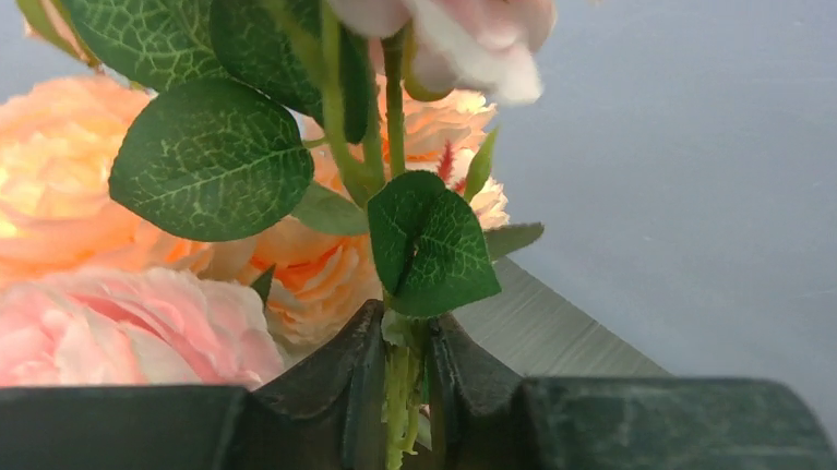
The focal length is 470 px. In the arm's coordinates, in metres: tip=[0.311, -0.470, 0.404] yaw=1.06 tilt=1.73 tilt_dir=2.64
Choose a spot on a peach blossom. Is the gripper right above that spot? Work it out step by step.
Peach blossom: at (36, 221)
Where the gripper would land: (403, 314)
Offset right in the picture ≈ -0.099 m
Offset up in the picture ≈ -0.002 m
Picture right, in the arm's axes = (cos(yaw), sin(yaw)) = (cos(1.06), sin(1.06)) = (0.489, 0.872)
Picture up, in the arm's axes = (-sin(yaw), cos(yaw)) = (-0.872, 0.489)
Move = offset right × picture right + offset up × picture up = -0.099 × (0.489, 0.872) + (-0.002) × (-0.872, 0.489) = (-0.047, -0.087) m
New position = tip + move = (0.311, -0.470) + (-0.047, -0.087) = (0.264, -0.557) m
Length of the move = √((-0.047)² + (-0.087)²) = 0.099 m
Lined up (within 0.02 m)? 0.099 ≥ 0.02, so no
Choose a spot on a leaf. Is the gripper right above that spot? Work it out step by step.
Leaf: at (213, 168)
Where the gripper would land: (403, 314)
Offset right in the picture ≈ -0.047 m
Offset up in the picture ≈ -0.006 m (measured parallel to the ground, though from here the point appears above the landing spot)
Picture right, in the arm's axes = (cos(yaw), sin(yaw)) = (cos(1.06), sin(1.06)) = (0.489, 0.872)
Picture up, in the arm's axes = (-sin(yaw), cos(yaw)) = (-0.872, 0.489)
Move = offset right × picture right + offset up × picture up = -0.047 × (0.489, 0.872) + (-0.006) × (-0.872, 0.489) = (-0.018, -0.044) m
New position = tip + move = (0.311, -0.470) + (-0.018, -0.044) = (0.293, -0.514) m
Length of the move = √((-0.018)² + (-0.044)²) = 0.048 m
Lined up (within 0.02 m)? 0.048 ≥ 0.02, so no
